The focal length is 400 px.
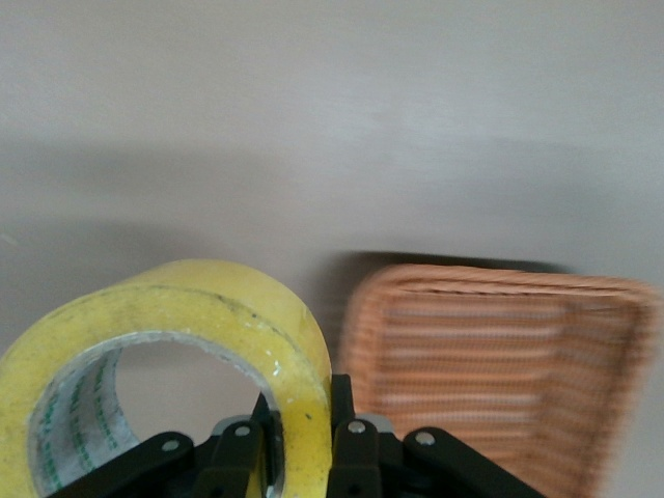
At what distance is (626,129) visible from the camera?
325 millimetres

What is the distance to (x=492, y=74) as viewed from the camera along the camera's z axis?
0.972ft

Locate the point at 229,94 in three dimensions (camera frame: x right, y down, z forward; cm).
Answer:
(-7.1, -10.6, 27.2)

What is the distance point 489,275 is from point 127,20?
0.964 ft

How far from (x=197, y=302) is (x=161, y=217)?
0.196 m

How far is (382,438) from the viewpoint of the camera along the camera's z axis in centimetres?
11.9

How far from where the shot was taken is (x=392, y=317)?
321 mm

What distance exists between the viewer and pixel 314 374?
4.75 inches

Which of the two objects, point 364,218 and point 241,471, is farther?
point 364,218

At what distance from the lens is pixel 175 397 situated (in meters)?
0.319

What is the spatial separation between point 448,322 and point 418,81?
189 mm

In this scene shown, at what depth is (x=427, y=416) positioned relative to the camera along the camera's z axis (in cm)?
35.4

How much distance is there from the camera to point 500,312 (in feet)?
1.104

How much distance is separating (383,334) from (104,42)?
28.2cm

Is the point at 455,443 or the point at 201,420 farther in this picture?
the point at 201,420

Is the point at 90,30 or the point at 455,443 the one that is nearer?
the point at 455,443

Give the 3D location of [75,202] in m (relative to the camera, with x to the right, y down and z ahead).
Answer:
(-0.178, -0.033, 0.273)
